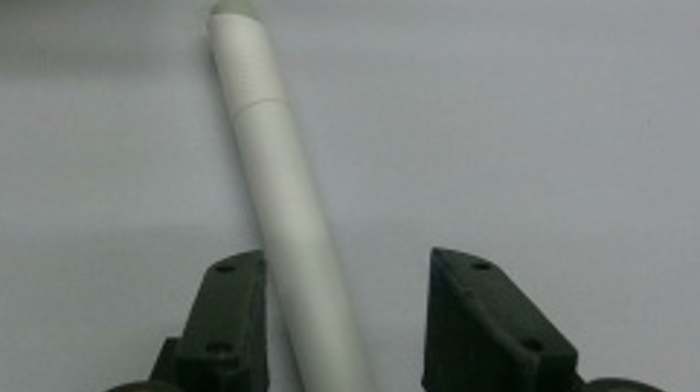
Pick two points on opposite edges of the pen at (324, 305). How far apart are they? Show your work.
Physical span ≈ 1.3 cm
Edge pixels: (285, 317), (349, 299)
Span in the image = √((349 − 285)² + (317 − 299)²) = 66 px
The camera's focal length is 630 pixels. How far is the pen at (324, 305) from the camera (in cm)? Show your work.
Distance from the camera = focal length × physical span ÷ span in the image = 630 × 1.3 ÷ 66 = 12.4 cm
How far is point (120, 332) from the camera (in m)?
0.121
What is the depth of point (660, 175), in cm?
14.8
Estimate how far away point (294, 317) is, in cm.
12.1
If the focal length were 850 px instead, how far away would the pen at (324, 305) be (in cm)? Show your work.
Distance from the camera = focal length × physical span ÷ span in the image = 850 × 1.3 ÷ 66 = 16.7 cm
